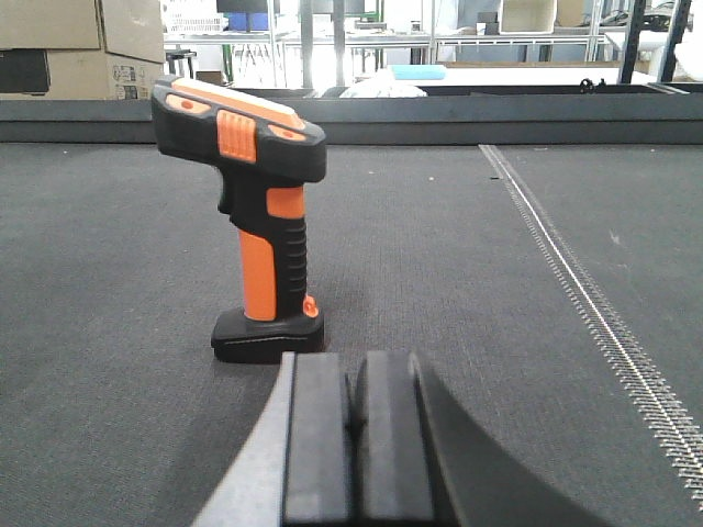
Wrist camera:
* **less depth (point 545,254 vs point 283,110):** point 283,110
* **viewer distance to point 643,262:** 513 mm
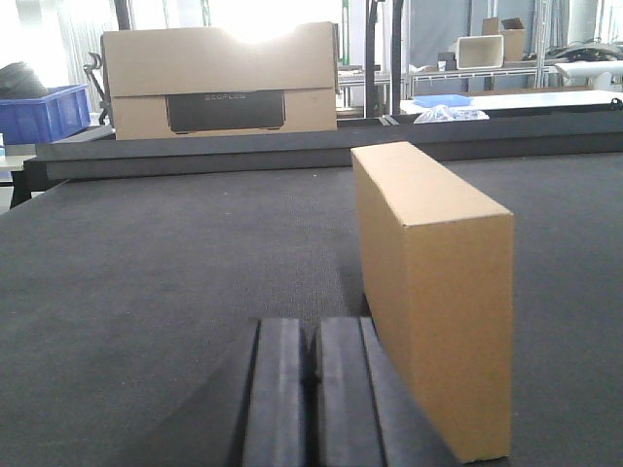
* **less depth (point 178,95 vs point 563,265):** point 563,265
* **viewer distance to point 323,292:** 489 mm
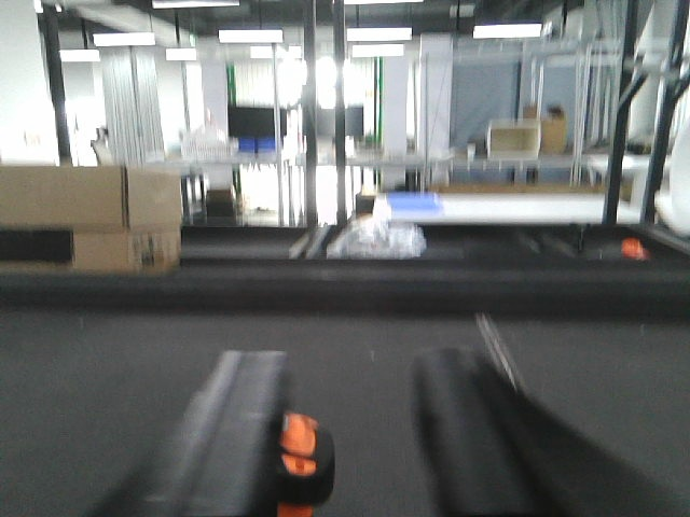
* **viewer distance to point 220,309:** 1044 mm
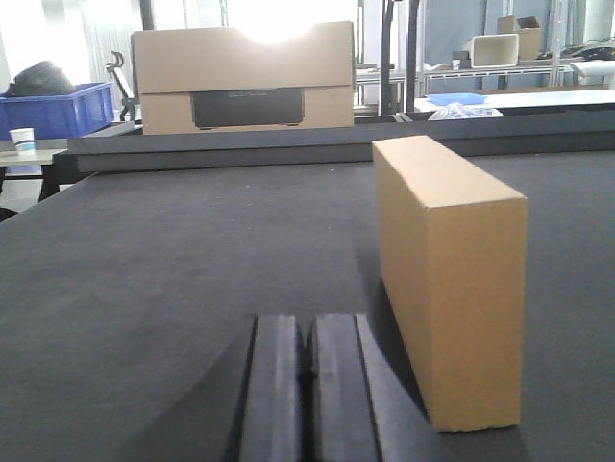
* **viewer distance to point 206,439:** 72 mm
